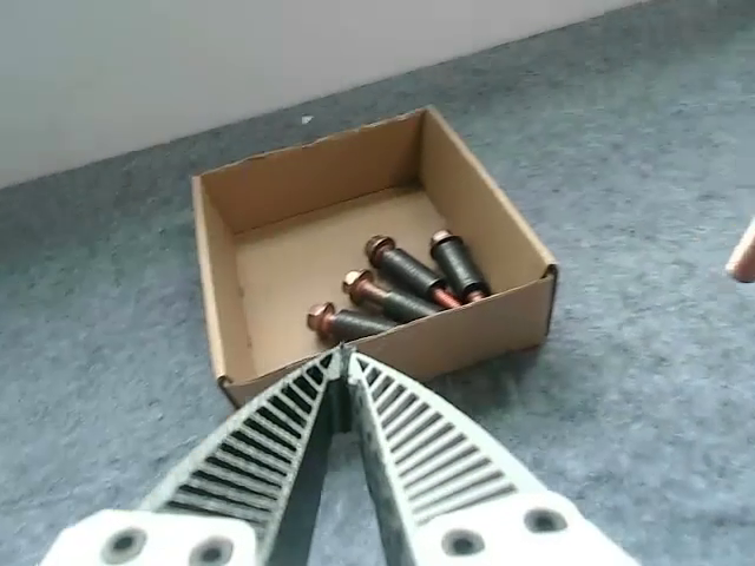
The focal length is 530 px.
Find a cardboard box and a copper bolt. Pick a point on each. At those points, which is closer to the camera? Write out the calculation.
Cardboard box: pixel (287, 217), depth: about 35.1 cm
Copper bolt: pixel (321, 313), depth: about 26.9 cm
Depths: 26.9 < 35.1
Answer: copper bolt
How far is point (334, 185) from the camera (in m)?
0.345
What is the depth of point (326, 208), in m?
0.354
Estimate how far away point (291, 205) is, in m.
0.346
